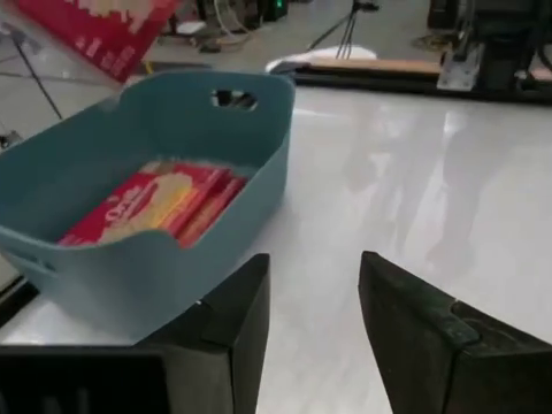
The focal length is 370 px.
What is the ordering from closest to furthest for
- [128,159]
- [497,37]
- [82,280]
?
[82,280], [128,159], [497,37]

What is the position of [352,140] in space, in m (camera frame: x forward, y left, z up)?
(0.504, -0.103, 0.089)

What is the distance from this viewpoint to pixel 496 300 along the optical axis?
28.9 cm

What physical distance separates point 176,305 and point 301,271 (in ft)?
0.38

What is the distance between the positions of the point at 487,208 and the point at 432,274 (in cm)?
11.2

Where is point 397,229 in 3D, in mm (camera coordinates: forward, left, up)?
(363, -119, -22)

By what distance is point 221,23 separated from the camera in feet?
14.17

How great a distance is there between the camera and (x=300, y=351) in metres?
0.27

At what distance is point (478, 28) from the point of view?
53.1 centimetres

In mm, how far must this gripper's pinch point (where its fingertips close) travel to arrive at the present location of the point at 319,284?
217

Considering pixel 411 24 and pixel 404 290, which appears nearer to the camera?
pixel 404 290

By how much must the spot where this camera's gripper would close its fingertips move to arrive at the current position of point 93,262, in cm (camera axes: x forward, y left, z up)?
(10.2, 11.5, -1.2)

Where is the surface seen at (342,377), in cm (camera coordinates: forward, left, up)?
(25.6, -4.6, -11.8)

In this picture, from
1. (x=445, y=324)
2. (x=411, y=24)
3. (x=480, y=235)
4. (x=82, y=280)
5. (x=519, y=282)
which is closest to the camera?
(x=445, y=324)

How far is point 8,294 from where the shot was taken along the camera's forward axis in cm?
31.6

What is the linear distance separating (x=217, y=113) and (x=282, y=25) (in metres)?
4.46

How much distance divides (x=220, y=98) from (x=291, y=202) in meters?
0.14

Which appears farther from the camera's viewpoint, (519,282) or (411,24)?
(411,24)

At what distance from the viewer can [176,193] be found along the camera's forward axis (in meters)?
0.38

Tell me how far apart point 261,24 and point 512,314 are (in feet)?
15.75

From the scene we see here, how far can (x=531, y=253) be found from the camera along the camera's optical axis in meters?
0.32

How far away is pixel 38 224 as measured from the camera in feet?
1.08

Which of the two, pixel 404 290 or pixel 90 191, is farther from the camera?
pixel 90 191

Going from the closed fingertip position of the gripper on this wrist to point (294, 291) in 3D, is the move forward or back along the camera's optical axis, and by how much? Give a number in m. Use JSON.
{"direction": "forward", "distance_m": 0.208}

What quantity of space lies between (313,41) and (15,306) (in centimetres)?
389.2

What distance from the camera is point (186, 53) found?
3.89 meters

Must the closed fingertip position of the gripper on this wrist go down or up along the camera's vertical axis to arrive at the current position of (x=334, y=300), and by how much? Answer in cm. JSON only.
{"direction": "down", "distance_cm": 5.7}
